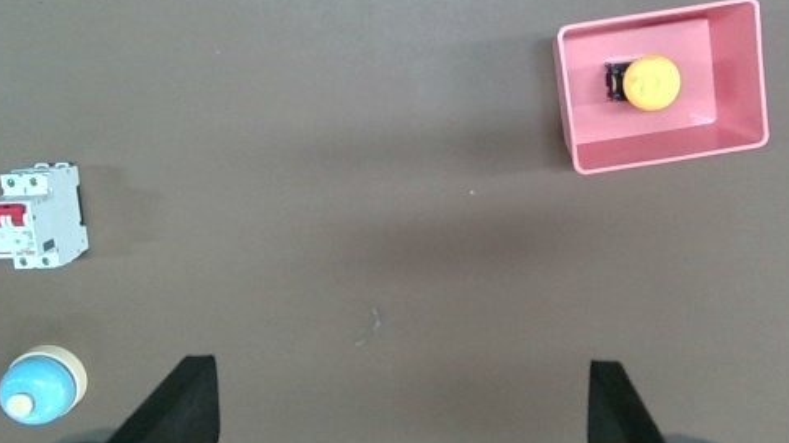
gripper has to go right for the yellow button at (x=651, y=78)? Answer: yes
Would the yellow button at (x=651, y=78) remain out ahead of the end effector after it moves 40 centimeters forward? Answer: no
